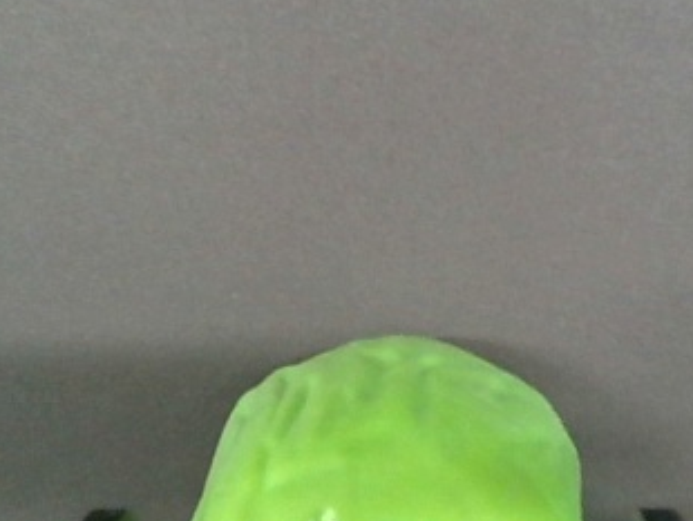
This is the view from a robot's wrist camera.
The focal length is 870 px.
Operator: which is deeper the spot at pixel (526, 202) or the spot at pixel (495, 457)
Robot: The spot at pixel (526, 202).
Operator: From where this photo was taken, how far away is the spot at pixel (517, 184)? In inches, please. No need to be exact. Spell it out.
Robot: Seven inches.
Operator: Please give distance of the spot at pixel (463, 144) from the spot at pixel (495, 457). In inches, please. No need to be exact. Spell it out.
Robot: Three inches.
Operator: Let me know the depth of the spot at pixel (101, 186). In inches, please. No need to be exact. Spell it out.
Robot: Seven inches.
Operator: What distance separates the spot at pixel (101, 186) from the spot at pixel (302, 16)? In inches, please. No need to be exact. Spell it out.
Robot: Two inches.
